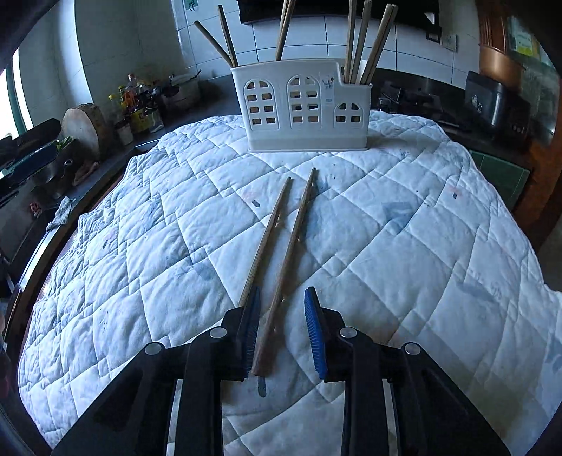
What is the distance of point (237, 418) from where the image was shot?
10.0 centimetres

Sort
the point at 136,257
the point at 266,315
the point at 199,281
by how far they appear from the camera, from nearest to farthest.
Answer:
1. the point at 266,315
2. the point at 199,281
3. the point at 136,257

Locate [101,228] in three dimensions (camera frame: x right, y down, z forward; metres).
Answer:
(-0.285, -0.016, 0.258)

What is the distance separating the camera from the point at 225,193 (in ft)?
0.846

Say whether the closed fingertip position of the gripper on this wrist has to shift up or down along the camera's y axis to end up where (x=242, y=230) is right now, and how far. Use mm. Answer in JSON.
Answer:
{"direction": "up", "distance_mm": 44}

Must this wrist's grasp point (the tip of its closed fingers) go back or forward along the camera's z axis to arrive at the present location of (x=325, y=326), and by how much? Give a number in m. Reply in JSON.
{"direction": "back", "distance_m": 0.043}

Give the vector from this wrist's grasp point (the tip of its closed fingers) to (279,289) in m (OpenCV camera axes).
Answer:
(-0.002, 0.002, 0.031)

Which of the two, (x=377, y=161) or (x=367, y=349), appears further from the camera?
(x=377, y=161)

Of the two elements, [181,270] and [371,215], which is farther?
[371,215]

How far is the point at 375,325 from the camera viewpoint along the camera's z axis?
0.133m

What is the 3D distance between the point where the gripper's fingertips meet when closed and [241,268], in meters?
0.062

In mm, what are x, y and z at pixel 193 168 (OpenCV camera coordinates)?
(-141, -114, 321)

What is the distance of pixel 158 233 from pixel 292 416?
226 mm

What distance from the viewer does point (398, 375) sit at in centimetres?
6.0

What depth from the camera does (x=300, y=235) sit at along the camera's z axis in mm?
197

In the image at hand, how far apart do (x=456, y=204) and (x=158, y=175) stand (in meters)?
0.466

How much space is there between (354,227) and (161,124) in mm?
866

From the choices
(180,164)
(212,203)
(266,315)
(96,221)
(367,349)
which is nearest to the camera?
(367,349)

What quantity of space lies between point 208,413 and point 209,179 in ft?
0.955

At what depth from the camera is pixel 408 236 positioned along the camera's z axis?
181mm

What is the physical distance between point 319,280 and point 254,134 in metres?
0.249

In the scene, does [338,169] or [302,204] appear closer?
[302,204]

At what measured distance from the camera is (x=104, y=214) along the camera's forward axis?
288 millimetres

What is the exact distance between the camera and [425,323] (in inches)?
4.95

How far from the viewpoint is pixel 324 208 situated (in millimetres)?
218

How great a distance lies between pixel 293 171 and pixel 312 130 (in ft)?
0.249

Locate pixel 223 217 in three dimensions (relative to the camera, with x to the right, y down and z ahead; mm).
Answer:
(-61, -23, 227)
